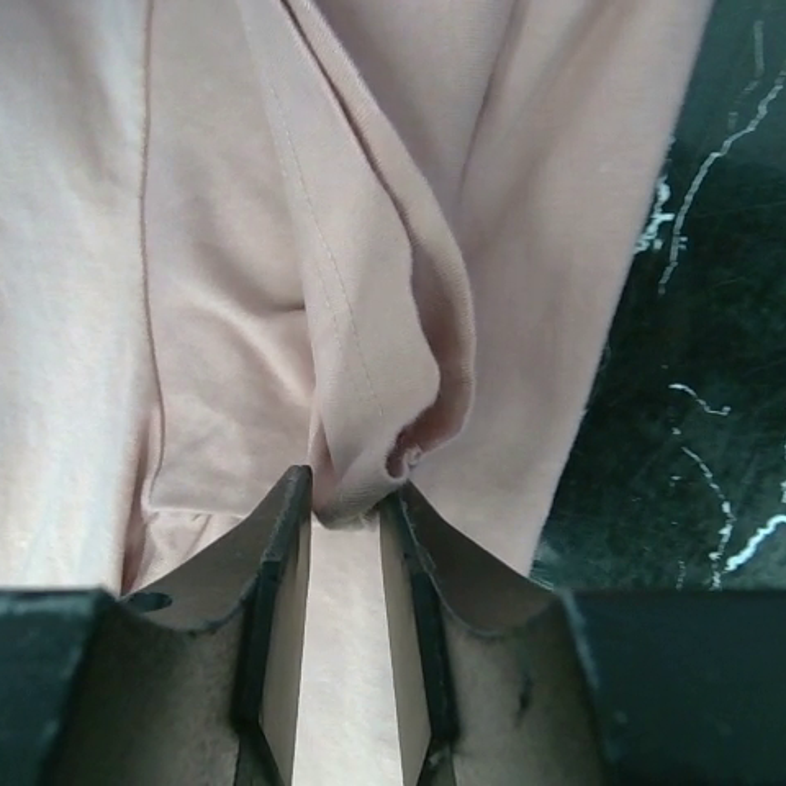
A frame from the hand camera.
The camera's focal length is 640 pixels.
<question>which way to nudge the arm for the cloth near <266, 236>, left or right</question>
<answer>left</answer>
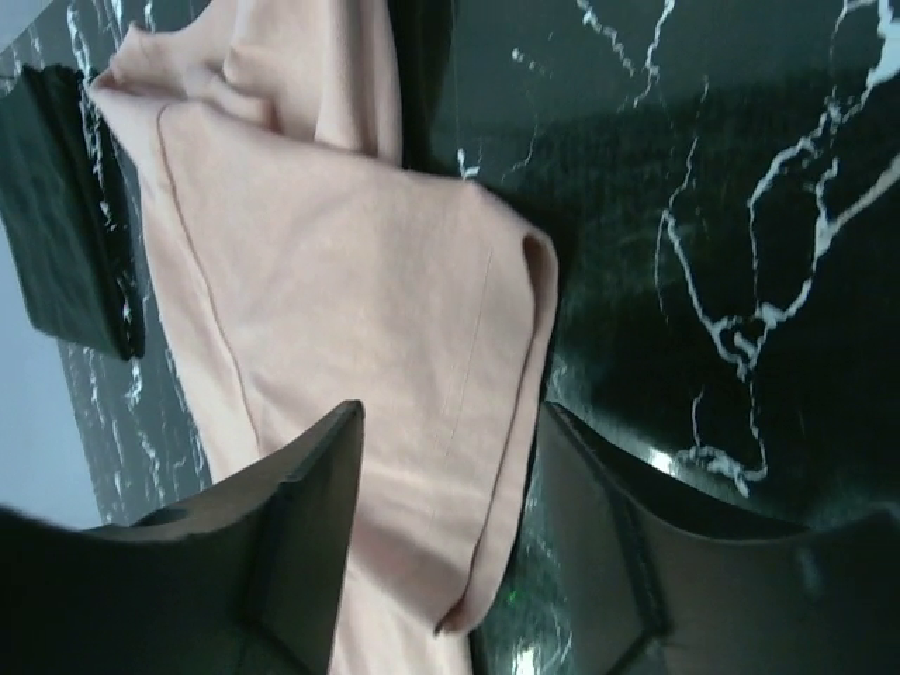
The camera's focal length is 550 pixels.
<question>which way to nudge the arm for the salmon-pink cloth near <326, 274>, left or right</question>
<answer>left</answer>
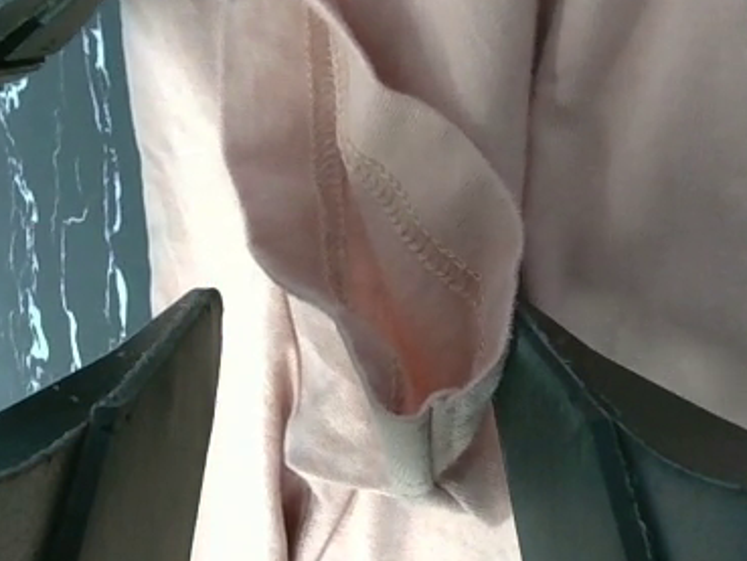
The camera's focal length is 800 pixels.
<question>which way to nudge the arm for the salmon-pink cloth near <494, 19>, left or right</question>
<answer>right</answer>
